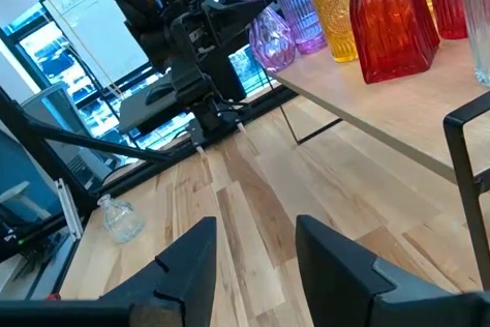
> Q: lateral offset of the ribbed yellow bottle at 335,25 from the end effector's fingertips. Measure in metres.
0.104 m right, approximately.
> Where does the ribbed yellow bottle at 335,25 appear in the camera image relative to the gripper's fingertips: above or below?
The ribbed yellow bottle at 335,25 appears above the gripper's fingertips in the camera image.
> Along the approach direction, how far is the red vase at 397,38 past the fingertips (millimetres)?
188 mm or so.
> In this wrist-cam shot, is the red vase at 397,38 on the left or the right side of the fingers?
Confirmed: right.
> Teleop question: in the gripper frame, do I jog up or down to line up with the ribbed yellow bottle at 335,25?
Go up.
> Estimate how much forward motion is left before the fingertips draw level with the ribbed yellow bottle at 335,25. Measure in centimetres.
Estimated 28.6 cm.
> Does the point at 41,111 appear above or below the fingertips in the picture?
The point at 41,111 appears above the fingertips in the picture.
